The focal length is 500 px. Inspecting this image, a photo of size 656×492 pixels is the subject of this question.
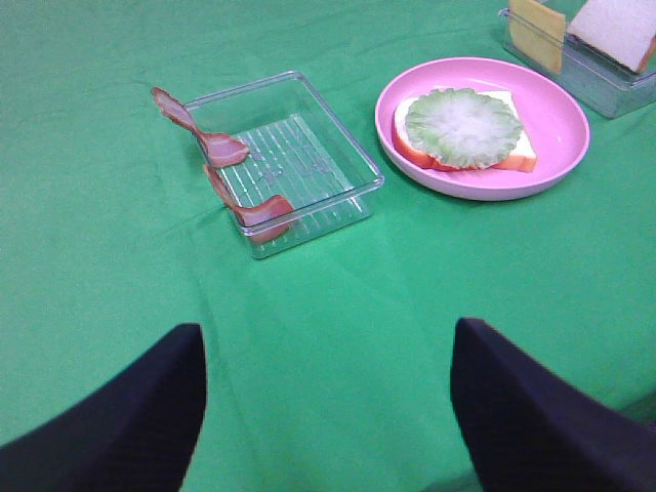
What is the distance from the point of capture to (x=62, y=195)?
50.1cm

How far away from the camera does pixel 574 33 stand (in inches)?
25.45

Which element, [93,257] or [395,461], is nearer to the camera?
[395,461]

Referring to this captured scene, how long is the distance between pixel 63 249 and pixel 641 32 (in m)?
0.658

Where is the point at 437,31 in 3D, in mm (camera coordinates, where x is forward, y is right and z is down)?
(687, 150, -260)

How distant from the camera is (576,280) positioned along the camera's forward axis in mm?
423

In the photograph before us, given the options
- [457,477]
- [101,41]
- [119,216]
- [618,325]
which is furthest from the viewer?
[101,41]

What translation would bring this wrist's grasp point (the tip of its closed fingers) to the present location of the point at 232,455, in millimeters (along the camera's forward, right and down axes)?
(219, -63, 123)

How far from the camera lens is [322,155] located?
1.732ft

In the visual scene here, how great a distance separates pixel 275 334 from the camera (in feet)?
1.299

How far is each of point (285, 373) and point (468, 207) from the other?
0.231 meters

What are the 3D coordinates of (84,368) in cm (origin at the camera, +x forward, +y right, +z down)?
(38.2, -18.1, 10.8)

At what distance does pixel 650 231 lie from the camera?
0.455m

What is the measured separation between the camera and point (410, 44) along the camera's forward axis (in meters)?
0.667

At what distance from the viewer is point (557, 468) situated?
2.86 inches

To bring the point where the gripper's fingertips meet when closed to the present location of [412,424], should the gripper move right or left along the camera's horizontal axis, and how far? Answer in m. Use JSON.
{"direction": "right", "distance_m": 0.059}

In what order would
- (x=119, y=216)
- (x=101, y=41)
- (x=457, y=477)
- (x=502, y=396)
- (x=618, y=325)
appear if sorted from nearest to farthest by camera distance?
(x=502, y=396)
(x=457, y=477)
(x=618, y=325)
(x=119, y=216)
(x=101, y=41)

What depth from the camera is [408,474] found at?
1.082 feet

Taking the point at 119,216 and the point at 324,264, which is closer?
the point at 324,264

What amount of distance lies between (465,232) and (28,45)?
624 mm

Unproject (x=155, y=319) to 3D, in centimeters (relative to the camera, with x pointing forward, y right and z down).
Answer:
(40.8, -13.7, 7.7)

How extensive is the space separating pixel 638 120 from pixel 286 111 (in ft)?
1.257

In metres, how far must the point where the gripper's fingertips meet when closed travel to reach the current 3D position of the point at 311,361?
0.270

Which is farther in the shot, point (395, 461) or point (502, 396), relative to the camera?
point (395, 461)

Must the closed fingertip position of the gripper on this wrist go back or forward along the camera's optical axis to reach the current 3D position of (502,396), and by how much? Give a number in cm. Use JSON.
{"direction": "back", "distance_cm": 2.8}

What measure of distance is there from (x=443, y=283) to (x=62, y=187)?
0.381 metres

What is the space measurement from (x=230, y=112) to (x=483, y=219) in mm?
282
